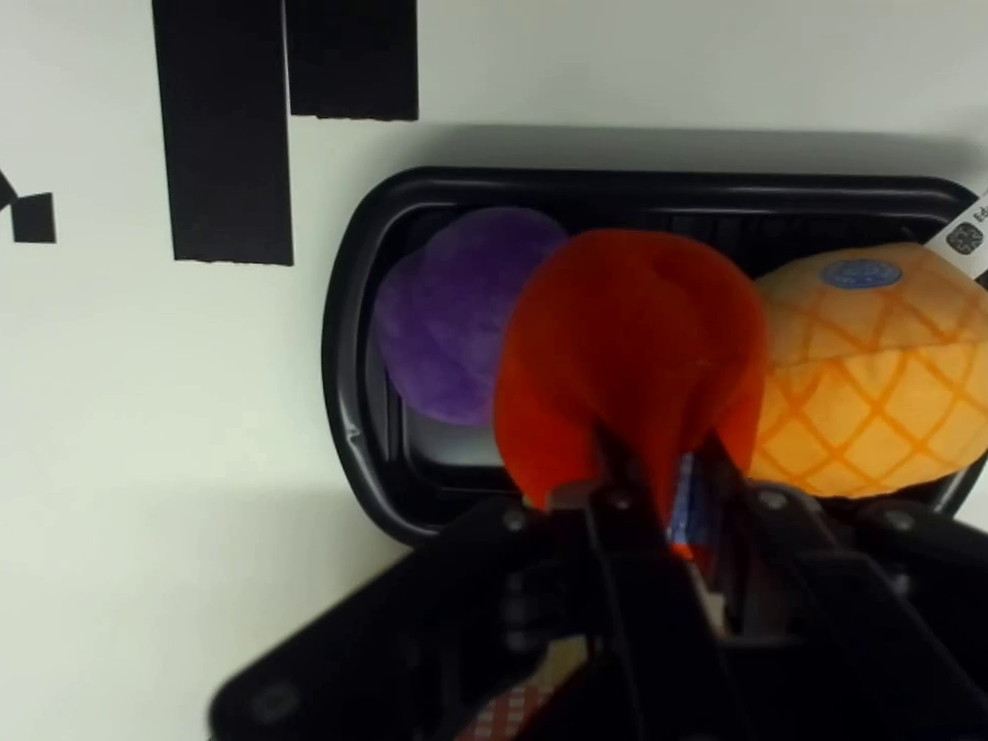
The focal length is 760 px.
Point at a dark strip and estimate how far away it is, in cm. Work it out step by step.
Location: (219, 42)
Edges: (164, 135), (285, 130)
Apparent span = √((285 − 164)² + (135 − 130)²) = 121 px
Actual span ≈ 4.9 cm
Distance from the camera = focal length × actual span / apparent span = 760 × 4.9 / 121 = 30.8 cm
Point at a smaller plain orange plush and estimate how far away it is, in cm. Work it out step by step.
Location: (635, 332)
Edges: (501, 359), (762, 389)
Apparent span = √((762 − 501)² + (389 − 359)²) = 263 px
Actual span ≈ 5.6 cm
Distance from the camera = focal length × actual span / apparent span = 760 × 5.6 / 263 = 16.2 cm
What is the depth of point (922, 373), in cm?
22.4
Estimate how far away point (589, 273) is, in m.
0.17
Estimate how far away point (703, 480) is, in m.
0.14
